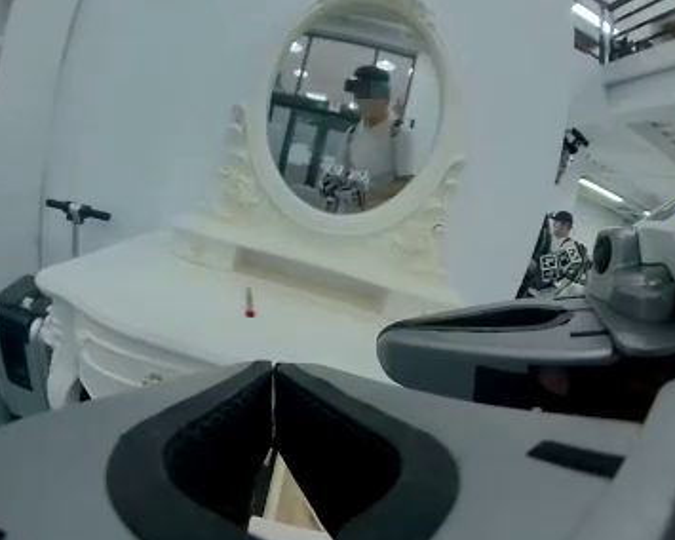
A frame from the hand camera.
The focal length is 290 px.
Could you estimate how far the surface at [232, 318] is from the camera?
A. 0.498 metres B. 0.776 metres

A

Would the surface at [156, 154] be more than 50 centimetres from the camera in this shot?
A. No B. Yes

B

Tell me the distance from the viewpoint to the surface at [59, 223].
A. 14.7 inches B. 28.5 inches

B

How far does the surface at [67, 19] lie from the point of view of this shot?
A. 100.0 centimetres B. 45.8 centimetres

B

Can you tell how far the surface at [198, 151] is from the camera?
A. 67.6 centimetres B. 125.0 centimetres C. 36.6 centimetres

A

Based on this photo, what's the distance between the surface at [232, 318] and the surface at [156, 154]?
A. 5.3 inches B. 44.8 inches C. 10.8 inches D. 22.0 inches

D

